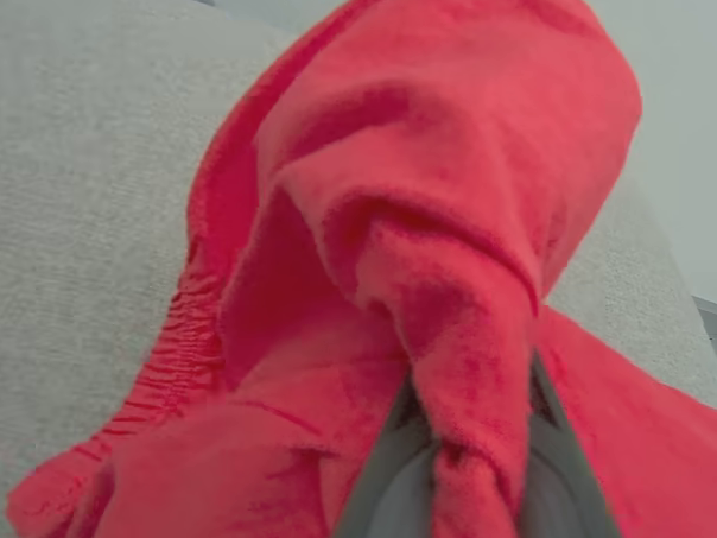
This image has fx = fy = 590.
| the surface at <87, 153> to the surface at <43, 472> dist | 13.7 centimetres |
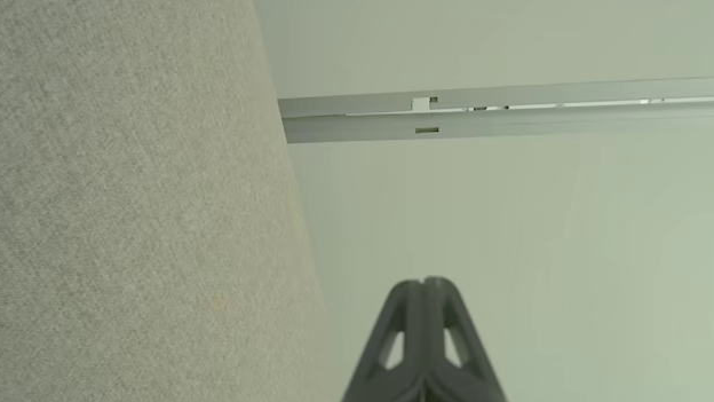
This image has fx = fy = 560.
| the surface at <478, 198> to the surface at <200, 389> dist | 64.6 centimetres |
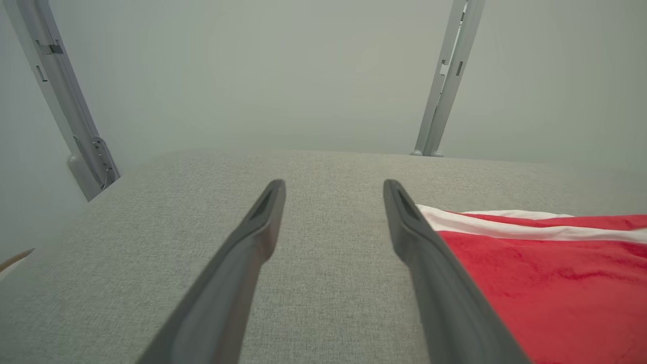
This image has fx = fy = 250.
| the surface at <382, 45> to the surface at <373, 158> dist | 34.1 centimetres |
